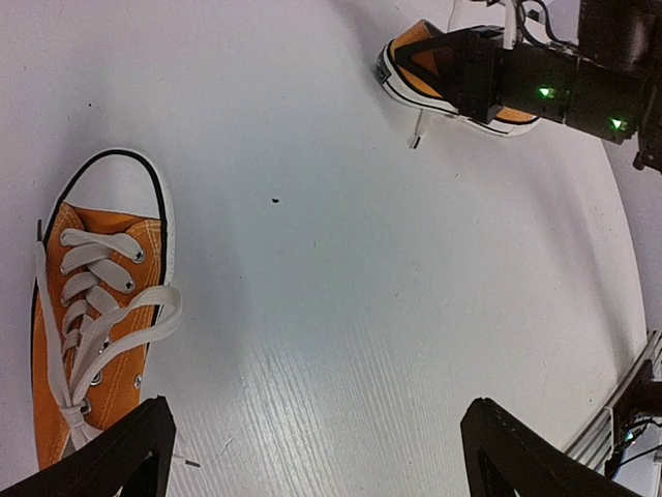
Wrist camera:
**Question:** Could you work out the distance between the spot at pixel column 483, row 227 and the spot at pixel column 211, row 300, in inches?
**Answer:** about 10.4 inches

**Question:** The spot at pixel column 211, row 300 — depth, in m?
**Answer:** about 0.224 metres

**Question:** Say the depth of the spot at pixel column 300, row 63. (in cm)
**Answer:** about 29.1 centimetres

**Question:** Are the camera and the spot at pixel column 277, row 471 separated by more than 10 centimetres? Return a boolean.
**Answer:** true

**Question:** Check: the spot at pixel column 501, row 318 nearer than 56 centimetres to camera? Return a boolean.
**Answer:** true

